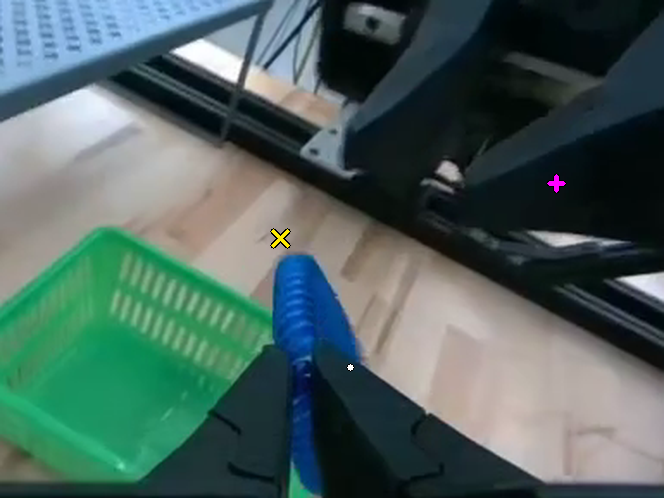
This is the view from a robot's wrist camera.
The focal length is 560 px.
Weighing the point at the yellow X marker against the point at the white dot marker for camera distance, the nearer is the point at the white dot marker.
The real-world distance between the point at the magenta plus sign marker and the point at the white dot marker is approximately 7.0 centimetres.
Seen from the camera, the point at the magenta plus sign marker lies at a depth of 13.3 centimetres.
